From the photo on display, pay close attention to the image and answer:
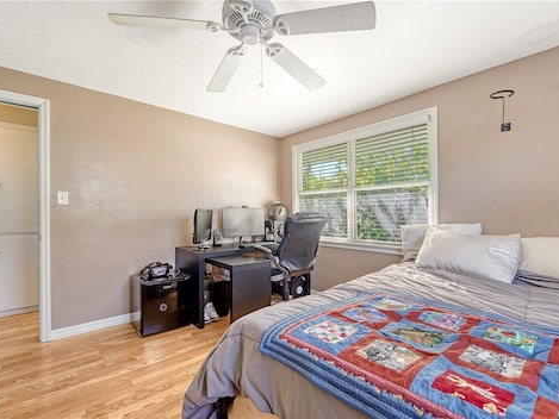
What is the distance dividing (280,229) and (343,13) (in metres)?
2.66

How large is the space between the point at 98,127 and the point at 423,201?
3190mm

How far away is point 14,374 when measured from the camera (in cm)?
200

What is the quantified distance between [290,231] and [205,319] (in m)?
1.27

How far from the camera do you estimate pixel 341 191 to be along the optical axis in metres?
3.36

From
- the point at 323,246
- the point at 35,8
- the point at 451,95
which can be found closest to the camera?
the point at 35,8

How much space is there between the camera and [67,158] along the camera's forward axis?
2613 mm

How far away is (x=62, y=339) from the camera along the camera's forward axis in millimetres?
2505

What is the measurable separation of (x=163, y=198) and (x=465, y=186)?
2.98 metres

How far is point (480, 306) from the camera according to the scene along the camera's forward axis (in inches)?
47.5

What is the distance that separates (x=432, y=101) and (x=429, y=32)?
0.86m

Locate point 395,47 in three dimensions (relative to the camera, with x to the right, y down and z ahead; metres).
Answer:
(0.82, -1.14, 1.86)

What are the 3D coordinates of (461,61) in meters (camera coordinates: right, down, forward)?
(1.40, -1.13, 1.98)

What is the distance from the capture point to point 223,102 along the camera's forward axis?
2.92m

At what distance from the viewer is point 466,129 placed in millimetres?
2197

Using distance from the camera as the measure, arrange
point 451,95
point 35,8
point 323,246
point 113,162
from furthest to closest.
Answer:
1. point 323,246
2. point 113,162
3. point 451,95
4. point 35,8

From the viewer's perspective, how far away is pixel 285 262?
8.47 feet

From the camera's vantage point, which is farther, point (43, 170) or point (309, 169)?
point (309, 169)

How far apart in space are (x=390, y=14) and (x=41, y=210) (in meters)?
3.10

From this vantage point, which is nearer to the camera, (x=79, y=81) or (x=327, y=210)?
(x=79, y=81)

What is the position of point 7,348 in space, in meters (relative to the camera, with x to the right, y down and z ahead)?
(-2.16, 1.11, 2.37)

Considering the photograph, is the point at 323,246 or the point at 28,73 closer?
the point at 28,73

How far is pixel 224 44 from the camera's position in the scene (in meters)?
1.92
